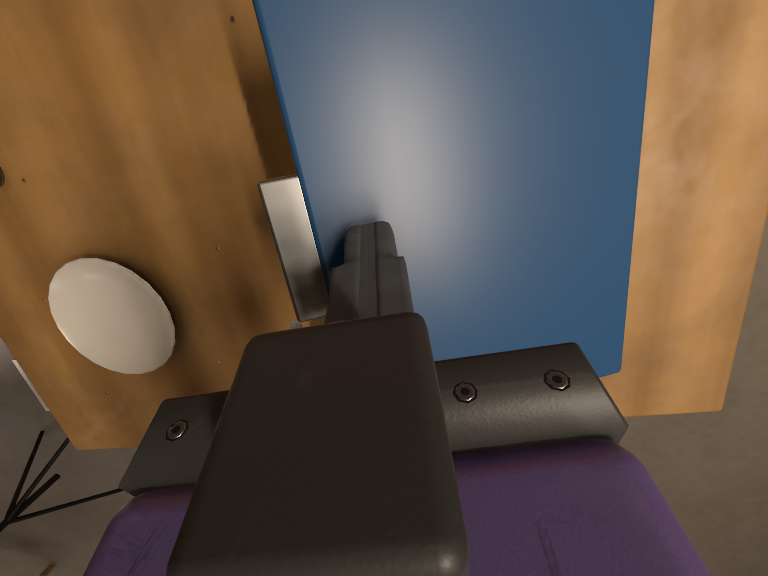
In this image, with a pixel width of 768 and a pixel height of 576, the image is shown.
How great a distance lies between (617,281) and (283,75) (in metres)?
0.200

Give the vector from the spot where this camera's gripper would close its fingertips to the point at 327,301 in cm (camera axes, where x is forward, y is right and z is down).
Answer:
(1.3, -2.3, 2.5)

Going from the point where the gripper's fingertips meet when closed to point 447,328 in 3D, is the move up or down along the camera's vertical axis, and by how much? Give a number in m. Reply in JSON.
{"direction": "down", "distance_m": 0.040}

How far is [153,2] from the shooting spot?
0.229 m

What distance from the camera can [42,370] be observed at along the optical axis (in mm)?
367

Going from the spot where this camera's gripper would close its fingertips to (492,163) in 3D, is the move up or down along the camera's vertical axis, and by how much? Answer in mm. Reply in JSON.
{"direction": "up", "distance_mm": 40}

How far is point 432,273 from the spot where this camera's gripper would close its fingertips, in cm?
3.5

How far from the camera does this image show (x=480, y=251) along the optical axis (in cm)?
17.3

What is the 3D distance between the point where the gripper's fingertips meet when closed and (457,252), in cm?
4.4

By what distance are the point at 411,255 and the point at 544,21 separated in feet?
0.371

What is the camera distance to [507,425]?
61mm

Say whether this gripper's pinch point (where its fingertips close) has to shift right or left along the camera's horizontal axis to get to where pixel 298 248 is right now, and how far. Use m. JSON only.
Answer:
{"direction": "left", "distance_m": 0.035}

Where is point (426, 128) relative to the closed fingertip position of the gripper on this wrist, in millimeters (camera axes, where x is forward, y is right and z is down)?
(-8, 23, -52)

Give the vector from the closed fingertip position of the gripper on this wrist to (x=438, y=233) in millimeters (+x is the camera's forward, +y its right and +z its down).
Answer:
(9, 31, -9)

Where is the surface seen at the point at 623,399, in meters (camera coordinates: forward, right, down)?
(0.310, 0.219, 0.102)

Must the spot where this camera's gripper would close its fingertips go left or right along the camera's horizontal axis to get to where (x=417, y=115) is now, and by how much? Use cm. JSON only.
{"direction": "right", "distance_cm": 1.9}

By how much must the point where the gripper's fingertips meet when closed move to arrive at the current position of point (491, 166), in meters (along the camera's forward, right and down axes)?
(0.003, 0.055, -0.039)

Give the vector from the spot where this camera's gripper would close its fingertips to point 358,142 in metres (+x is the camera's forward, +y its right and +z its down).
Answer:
(-0.011, -0.006, -0.045)

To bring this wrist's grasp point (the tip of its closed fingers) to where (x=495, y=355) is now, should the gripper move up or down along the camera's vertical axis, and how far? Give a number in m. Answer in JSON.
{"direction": "down", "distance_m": 0.032}

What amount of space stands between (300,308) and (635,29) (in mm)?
198
